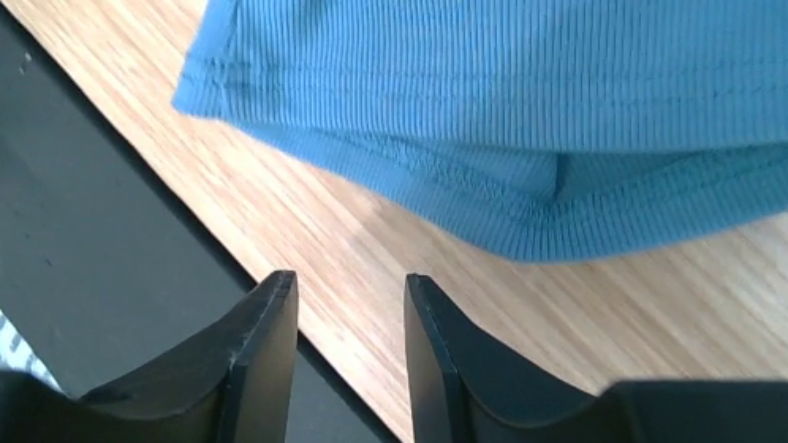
Exercise: find the lateral displacement from the fingertips to the ribbed teal cloth near [579, 48]. Measure in centimetres. Round it.
right by 5
Along the approach direction, how far must the gripper still advance to reach the ribbed teal cloth near [579, 48]? Measure in centimetres. Round it.
3
